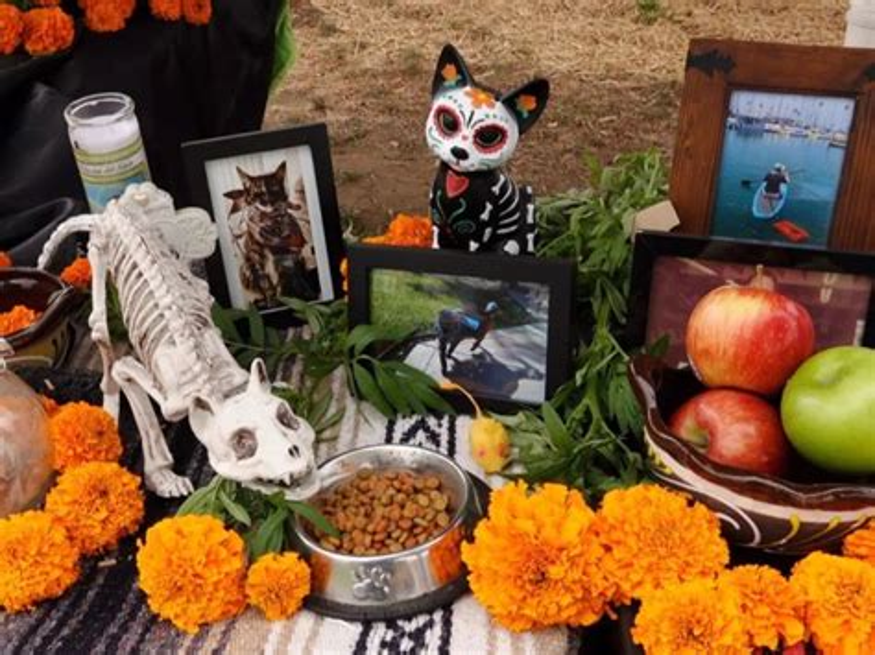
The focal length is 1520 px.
For the stainless steel dog bowl at (x=399, y=569), the width is 0.5 feet.
The longest side of the framed dog photo at (x=471, y=316) is approximately 0.7 feet.
Seen from the camera, of the framed dog photo at (x=471, y=316) and the stainless steel dog bowl at (x=399, y=569) the further one is the framed dog photo.
The physical length of the ceramic cat figurine comes to roughly 0.6 feet.
